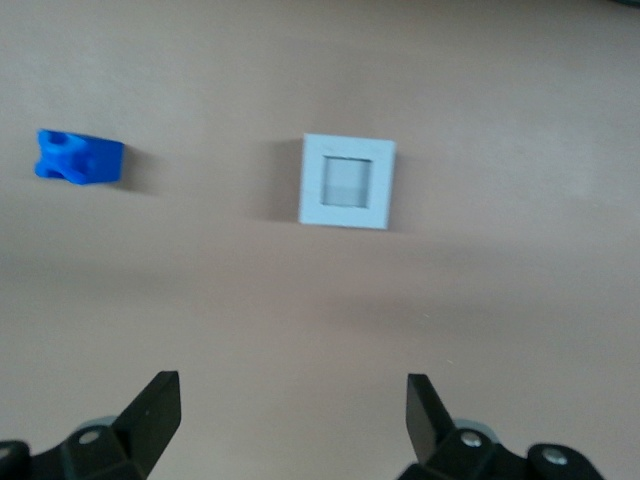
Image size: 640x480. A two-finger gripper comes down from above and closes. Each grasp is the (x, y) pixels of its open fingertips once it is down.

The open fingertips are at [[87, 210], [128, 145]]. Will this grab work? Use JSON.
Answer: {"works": false, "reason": "slips"}

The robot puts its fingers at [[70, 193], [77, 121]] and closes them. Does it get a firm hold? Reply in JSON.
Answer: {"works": true}

